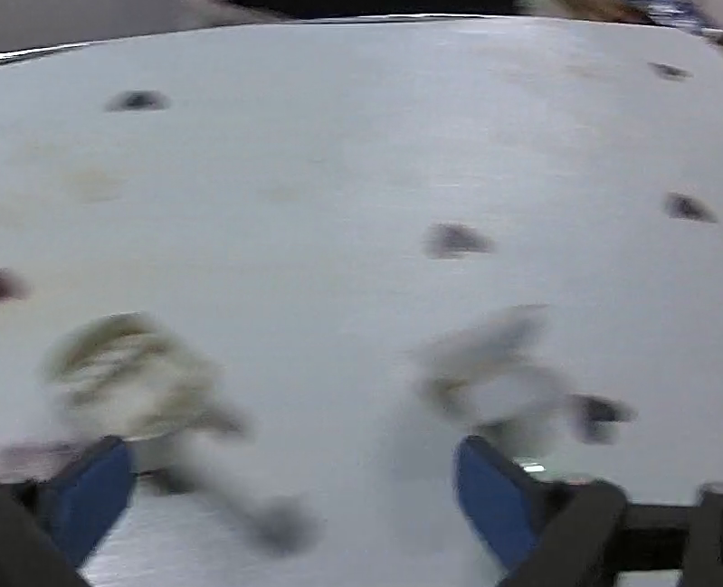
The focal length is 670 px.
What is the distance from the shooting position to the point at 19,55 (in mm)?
444

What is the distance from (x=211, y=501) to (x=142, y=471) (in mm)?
27

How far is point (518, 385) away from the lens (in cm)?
24.6

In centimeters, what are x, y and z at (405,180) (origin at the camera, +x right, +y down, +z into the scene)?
(2.5, -6.2, 36.6)

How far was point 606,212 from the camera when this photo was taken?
363 mm

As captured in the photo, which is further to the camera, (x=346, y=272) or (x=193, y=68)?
(x=193, y=68)

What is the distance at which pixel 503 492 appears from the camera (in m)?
0.107

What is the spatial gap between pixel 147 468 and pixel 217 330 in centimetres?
7.6

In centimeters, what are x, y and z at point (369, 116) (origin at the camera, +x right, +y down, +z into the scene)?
(0.6, -10.9, 40.6)

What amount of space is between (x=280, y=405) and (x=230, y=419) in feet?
0.068

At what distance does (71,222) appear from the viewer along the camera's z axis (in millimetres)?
325

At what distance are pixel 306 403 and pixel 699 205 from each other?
27.4 cm

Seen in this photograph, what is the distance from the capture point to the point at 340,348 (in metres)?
0.285

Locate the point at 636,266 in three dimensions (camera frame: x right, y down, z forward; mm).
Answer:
(146, -14, 335)

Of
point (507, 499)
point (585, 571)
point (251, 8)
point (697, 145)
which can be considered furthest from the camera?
point (251, 8)

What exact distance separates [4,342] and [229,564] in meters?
0.145

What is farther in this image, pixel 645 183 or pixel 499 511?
pixel 645 183

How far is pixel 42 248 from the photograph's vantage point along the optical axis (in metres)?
0.310

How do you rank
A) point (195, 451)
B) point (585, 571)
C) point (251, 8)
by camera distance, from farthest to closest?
point (251, 8)
point (195, 451)
point (585, 571)

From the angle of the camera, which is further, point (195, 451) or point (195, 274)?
point (195, 274)

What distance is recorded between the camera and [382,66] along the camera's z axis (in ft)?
1.478

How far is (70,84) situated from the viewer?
415 millimetres

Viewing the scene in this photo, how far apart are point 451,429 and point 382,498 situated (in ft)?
0.137
